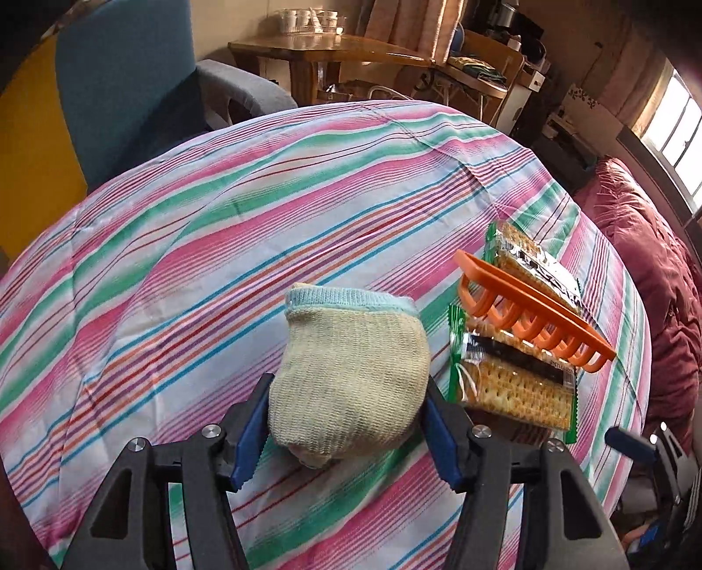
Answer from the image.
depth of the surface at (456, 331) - 5.3 inches
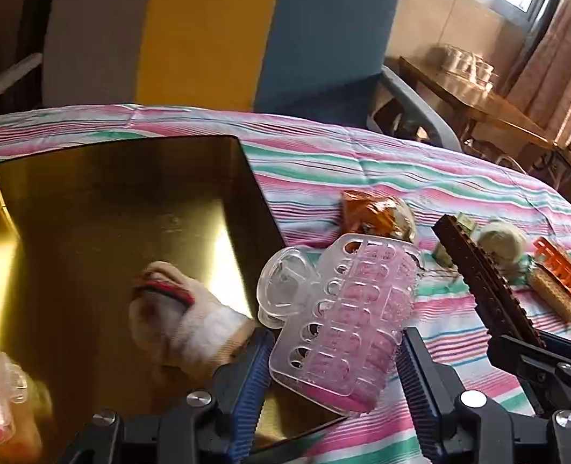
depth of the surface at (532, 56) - 41.6 inches
